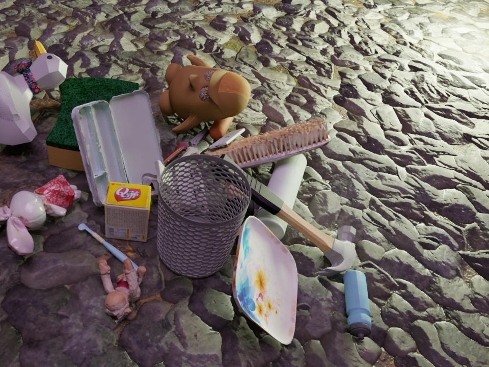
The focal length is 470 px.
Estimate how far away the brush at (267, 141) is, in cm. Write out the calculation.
Edges: (205, 153), (325, 121)
Real size across the line of sight ~ 27.3 cm
Size in the image = sqrt((325 - 205)**2 + (153 - 121)**2) = 124 px
Distance = focal length * real size / size in the image = 470 * 27.3 / 124 = 103.5 cm
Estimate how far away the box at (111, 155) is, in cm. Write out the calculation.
Edges: (78, 105), (103, 204)
Real size across the line of sight ~ 21.1 cm
Size in the image = sqrt((103 - 78)**2 + (204 - 105)**2) = 102 px
Distance = focal length * real size / size in the image = 470 * 21.1 / 102 = 97.2 cm
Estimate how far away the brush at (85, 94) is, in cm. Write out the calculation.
Edges: (111, 78), (52, 165)
Real size across the line of sight ~ 24.6 cm
Size in the image = sqrt((111 - 52)**2 + (165 - 78)**2) = 105 px
Distance = focal length * real size / size in the image = 470 * 24.6 / 105 = 110.1 cm
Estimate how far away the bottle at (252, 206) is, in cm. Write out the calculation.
Edges: (242, 168), (238, 233)
Real size across the line of sight ~ 13.5 cm
Size in the image = sqrt((242 - 238)**2 + (233 - 168)**2) = 65 px
Distance = focal length * real size / size in the image = 470 * 13.5 / 65 = 97.6 cm
